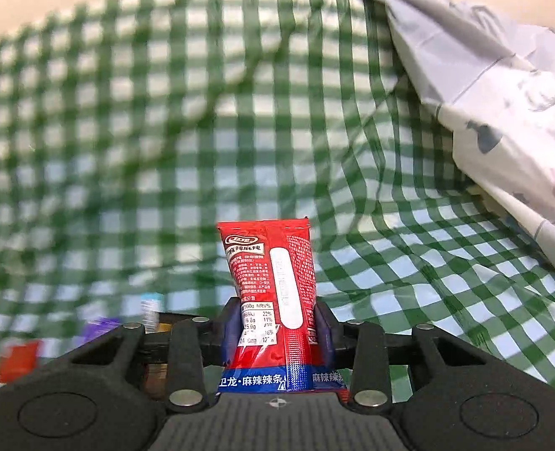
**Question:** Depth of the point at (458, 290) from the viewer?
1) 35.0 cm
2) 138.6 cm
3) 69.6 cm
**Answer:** 1)

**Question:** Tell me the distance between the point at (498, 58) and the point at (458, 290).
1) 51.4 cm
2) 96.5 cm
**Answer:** 1)

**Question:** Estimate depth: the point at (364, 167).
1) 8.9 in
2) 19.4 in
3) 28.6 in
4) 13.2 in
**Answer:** 2)

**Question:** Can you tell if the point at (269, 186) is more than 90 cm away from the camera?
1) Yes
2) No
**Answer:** 2)

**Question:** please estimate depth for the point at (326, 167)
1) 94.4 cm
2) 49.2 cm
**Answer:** 2)

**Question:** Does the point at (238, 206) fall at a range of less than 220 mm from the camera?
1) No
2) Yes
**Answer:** 1)

